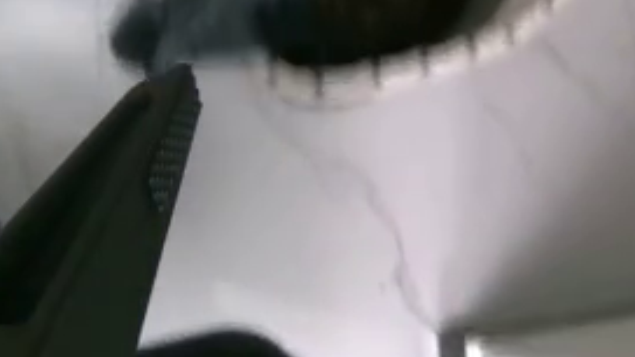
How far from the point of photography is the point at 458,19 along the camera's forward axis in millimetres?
914

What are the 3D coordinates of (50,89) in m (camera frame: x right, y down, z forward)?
(-0.315, -0.108, 0.937)

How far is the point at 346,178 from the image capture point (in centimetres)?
102.1

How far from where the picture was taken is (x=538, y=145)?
1.098 meters

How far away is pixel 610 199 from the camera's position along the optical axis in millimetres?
1123

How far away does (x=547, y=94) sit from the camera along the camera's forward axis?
1.107 m

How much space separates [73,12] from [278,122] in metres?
0.282

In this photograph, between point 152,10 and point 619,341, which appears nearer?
point 152,10

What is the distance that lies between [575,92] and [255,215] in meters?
0.522

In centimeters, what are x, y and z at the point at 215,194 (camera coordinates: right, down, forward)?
(-12.6, 1.8, 97.9)

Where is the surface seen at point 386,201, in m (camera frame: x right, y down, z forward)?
(0.094, 0.030, 1.034)

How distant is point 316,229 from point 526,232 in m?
0.313

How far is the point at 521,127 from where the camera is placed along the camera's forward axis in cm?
109.1

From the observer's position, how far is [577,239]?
110.5 cm

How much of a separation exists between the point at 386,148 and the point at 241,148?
19.6 cm

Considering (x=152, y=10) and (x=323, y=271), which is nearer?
(x=152, y=10)

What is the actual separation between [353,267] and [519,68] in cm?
38.7

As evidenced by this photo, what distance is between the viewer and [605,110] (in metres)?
1.132

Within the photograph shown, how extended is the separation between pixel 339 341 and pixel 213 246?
206 mm

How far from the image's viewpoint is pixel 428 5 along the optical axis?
1.027 meters
